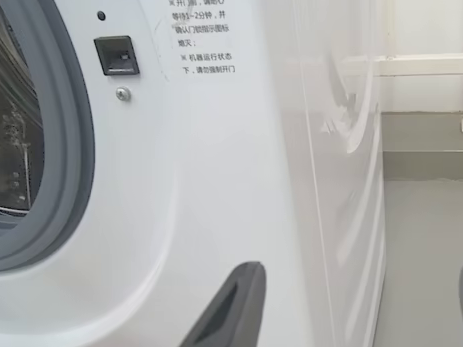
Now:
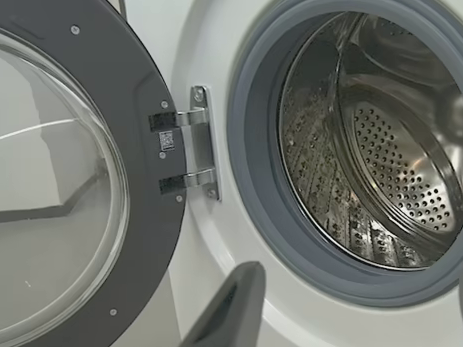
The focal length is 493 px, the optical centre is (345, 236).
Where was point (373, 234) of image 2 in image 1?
hidden
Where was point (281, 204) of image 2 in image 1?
out of view
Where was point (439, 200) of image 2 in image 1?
hidden
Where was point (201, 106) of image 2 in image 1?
out of view
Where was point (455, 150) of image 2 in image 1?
hidden
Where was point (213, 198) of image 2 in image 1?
out of view
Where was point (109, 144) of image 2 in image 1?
out of view
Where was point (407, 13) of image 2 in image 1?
out of view
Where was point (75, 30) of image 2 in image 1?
out of view
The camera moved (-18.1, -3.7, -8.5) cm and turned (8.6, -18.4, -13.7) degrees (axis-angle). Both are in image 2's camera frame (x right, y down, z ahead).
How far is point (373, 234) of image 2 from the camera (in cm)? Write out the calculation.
In image 1: hidden, so can't triangulate
Estimated depth: about 88.6 cm
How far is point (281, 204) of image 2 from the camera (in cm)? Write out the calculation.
In image 1: out of view, so can't triangulate
Estimated depth: about 63.8 cm
